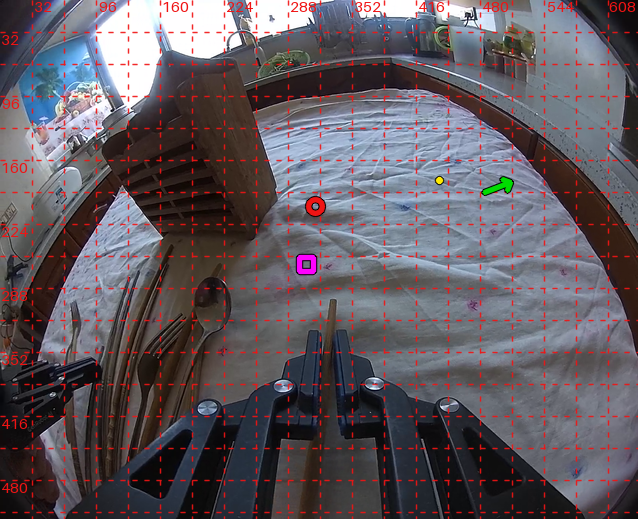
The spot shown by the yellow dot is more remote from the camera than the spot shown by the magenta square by 2.7 cm.
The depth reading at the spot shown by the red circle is 20.3 cm.
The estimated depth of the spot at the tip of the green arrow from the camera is 17.5 cm.
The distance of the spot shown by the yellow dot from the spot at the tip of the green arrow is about 7.8 cm.
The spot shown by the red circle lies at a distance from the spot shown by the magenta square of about 6.2 cm.
